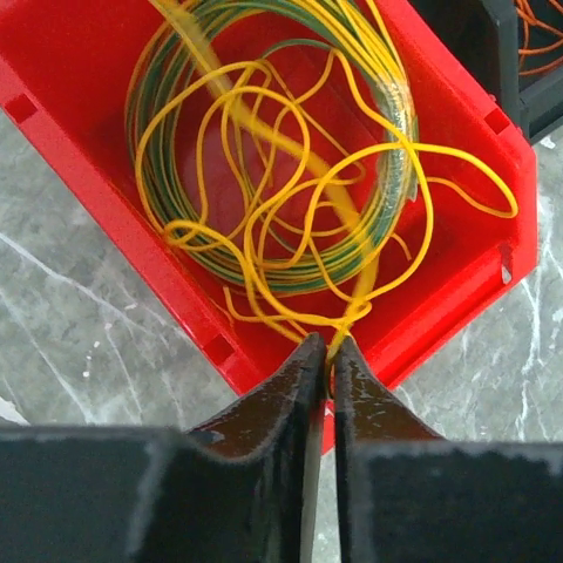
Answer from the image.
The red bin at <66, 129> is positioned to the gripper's left.
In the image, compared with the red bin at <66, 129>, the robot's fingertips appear lower.
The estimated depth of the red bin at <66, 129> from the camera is 147 mm.
